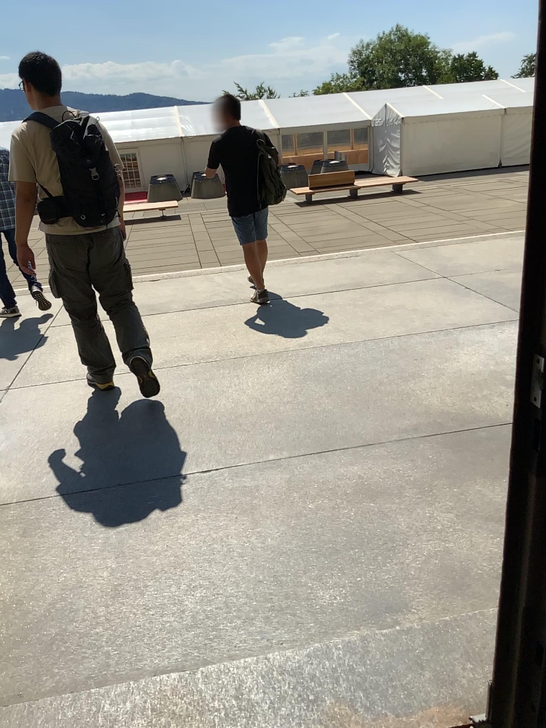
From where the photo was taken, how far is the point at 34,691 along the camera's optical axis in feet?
5.36

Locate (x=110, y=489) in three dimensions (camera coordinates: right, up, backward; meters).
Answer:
(-0.69, -0.57, -2.58)

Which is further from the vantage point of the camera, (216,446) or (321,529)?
(216,446)

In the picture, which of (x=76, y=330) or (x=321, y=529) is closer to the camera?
(x=321, y=529)

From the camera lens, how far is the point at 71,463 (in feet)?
9.39

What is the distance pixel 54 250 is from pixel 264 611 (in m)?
2.25

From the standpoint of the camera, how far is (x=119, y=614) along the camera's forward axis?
1.89m

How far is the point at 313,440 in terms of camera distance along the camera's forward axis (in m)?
2.85

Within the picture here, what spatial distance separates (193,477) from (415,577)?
1069 mm

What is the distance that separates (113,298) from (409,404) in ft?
5.62

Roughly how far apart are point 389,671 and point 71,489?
1.58 meters

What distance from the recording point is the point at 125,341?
3393 mm

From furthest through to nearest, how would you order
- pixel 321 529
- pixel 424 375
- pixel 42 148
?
pixel 424 375 → pixel 42 148 → pixel 321 529

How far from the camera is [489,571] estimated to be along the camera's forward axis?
6.29 ft

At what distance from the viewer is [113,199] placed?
3068 mm

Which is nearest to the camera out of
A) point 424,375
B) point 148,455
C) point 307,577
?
point 307,577

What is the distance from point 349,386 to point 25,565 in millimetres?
1911

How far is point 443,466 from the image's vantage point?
8.26ft

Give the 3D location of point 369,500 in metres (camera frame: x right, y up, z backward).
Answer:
(0.38, -0.56, -2.35)

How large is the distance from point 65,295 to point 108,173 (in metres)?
0.75

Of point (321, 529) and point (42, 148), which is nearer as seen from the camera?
point (321, 529)

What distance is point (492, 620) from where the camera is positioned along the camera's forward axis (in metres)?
1.71

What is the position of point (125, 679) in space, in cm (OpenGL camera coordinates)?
(-40, -89, -165)
